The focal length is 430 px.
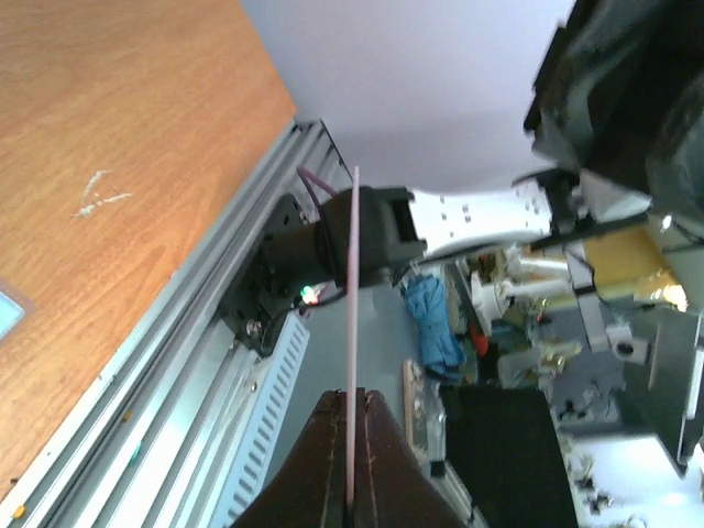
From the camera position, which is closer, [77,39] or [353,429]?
[353,429]

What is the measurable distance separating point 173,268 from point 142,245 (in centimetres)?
3.0

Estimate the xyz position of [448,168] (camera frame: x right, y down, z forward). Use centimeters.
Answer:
(16.2, -14.9, 69.8)

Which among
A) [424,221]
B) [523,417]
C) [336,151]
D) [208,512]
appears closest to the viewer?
[208,512]

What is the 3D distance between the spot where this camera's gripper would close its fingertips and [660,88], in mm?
156

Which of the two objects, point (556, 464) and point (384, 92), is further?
point (556, 464)

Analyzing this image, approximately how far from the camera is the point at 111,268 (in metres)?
0.280

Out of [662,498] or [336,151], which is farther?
[662,498]

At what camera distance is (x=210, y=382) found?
33.0 cm

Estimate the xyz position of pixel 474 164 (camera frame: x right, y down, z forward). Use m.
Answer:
(0.200, -0.153, 0.682)

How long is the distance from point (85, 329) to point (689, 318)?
64.7cm

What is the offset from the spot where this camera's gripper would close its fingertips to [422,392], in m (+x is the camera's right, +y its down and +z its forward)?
(0.127, 0.192, 0.643)

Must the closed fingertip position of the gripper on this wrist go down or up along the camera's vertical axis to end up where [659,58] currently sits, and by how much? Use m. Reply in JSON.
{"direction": "up", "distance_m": 0.104}

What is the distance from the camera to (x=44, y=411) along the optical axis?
22.4 cm

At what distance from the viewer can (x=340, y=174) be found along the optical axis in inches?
27.11

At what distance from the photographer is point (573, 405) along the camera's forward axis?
10.556 ft

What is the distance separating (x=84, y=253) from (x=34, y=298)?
0.041 metres

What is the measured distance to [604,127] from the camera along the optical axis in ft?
0.546

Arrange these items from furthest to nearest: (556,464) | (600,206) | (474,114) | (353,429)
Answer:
1. (556,464)
2. (474,114)
3. (600,206)
4. (353,429)

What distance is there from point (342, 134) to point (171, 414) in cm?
51.0

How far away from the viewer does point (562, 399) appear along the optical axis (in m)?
3.261

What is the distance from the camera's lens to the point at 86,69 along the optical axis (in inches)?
11.86

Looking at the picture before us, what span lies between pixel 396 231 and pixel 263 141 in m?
0.225

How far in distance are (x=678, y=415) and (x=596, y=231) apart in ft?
0.805

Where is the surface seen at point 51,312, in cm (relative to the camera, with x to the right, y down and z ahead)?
(-16.7, 2.9, 23.9)

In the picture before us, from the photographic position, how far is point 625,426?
301.6 cm

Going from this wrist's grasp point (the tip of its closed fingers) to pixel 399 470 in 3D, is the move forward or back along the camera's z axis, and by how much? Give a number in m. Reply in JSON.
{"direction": "back", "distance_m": 0.035}
